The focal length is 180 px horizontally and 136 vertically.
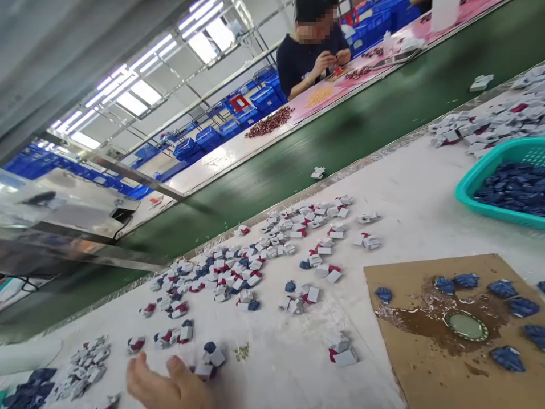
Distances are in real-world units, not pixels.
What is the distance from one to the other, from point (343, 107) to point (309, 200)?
58.3 cm

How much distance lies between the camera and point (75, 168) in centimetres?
281.5

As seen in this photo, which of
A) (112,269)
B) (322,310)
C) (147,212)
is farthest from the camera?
(147,212)

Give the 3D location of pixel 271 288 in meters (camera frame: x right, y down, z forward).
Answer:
(-0.001, 0.204, 0.326)

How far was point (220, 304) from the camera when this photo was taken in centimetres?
36.3

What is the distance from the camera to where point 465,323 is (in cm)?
17.7

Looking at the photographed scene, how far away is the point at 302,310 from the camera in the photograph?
0.28 metres

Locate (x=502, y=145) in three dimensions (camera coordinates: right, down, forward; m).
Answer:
(0.318, -0.108, 0.229)

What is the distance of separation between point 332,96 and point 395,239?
80.3 cm

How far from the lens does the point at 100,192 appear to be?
3.604ft

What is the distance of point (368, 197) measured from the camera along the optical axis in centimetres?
34.2

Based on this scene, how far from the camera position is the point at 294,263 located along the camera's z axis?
341mm

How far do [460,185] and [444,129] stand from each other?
0.678 ft

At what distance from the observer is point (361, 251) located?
0.949ft

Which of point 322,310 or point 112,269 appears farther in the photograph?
point 112,269

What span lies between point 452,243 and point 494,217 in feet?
0.23

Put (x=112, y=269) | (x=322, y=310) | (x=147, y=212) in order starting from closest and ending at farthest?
(x=322, y=310) < (x=112, y=269) < (x=147, y=212)

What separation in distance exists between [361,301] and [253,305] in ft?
0.60

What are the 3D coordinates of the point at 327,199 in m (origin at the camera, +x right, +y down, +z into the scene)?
(0.121, -0.015, 0.381)

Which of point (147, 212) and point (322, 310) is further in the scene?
point (147, 212)

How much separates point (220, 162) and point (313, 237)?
782 millimetres

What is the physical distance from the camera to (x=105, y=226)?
3.386 ft
